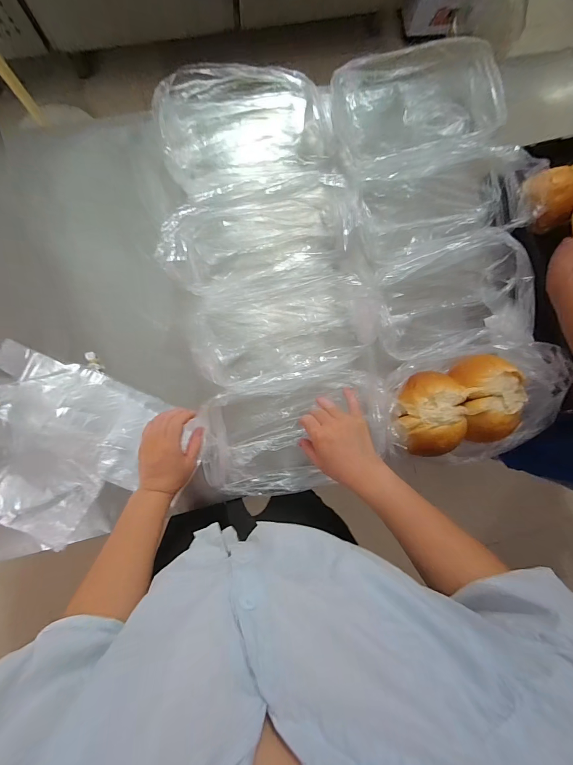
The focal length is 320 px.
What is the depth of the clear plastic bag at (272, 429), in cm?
60.2
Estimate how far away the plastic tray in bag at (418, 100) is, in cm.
65.8
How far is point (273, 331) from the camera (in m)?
0.580
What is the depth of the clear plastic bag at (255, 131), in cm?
63.3
